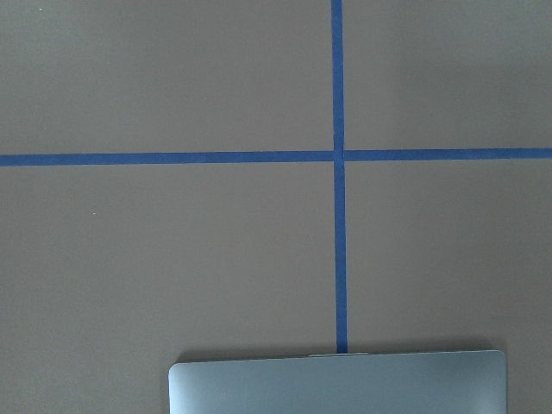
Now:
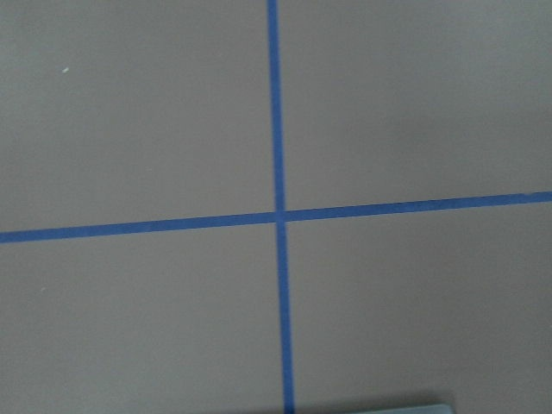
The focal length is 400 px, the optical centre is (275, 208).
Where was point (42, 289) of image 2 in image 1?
[92, 215]
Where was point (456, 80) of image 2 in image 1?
[529, 26]
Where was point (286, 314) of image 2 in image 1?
[339, 255]
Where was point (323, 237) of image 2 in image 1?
[382, 179]
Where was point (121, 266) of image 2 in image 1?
[174, 197]
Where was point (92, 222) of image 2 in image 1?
[146, 150]
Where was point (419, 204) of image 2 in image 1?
[481, 152]
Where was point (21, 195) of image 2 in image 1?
[73, 117]
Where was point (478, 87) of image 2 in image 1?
out of view
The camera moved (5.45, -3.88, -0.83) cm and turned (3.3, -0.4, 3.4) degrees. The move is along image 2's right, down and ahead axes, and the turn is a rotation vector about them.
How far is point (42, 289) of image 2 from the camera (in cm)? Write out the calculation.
Match in image 1: (92, 215)
Lens distortion: small
With the camera's turn undone = (92, 215) rotated by (-3.3, 0.4, -3.4) degrees = (96, 249)
Disparity in x = 96 - 42 = 54 px
Pixels from centre = 96 - 275 = -179 px
Depth = (focal length × move right - pixels from centre × move ahead) / disparity = (400 × 5.45 - (-179) × (-0.83)) / 54 = (2180 - 148.57) / 54 = 2031.43 / 54 = 37.6 cm
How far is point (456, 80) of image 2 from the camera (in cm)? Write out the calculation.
Match in image 1: (529, 26)
Lens distortion: small
With the camera's turn undone = (529, 26) rotated by (-3.3, 0.4, -3.4) degrees = (516, 38)
Disparity in x = 516 - 456 = 60 px
Pixels from centre = 516 - 275 = 241 px
Depth = (focal length × move right - pixels from centre × move ahead) / disparity = (400 × 5.45 - 241 × (-0.83)) / 60 = (2180 - (-200.03)) / 60 = 2380.03 / 60 = 39.7 cm
